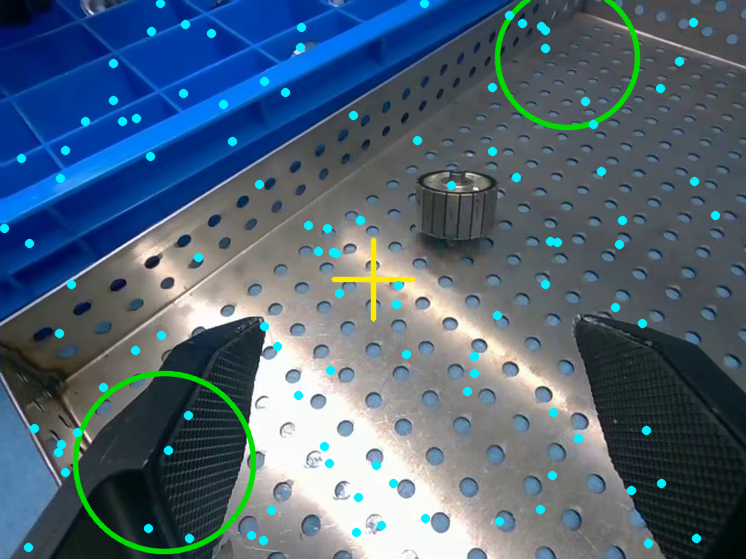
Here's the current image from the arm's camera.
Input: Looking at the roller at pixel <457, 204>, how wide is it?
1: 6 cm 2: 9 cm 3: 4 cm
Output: 3
